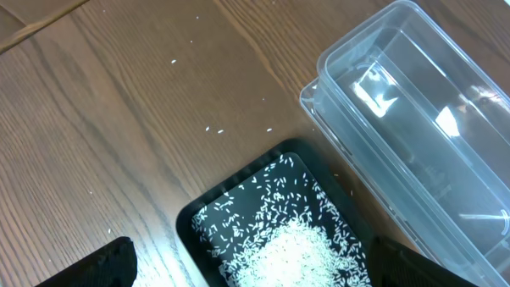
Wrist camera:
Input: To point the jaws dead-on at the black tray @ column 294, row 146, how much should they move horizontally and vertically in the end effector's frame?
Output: right: 6.2 cm / down: 8.5 cm
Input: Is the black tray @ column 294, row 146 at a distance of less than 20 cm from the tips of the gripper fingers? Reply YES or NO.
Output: NO
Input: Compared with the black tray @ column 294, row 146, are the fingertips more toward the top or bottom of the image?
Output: bottom
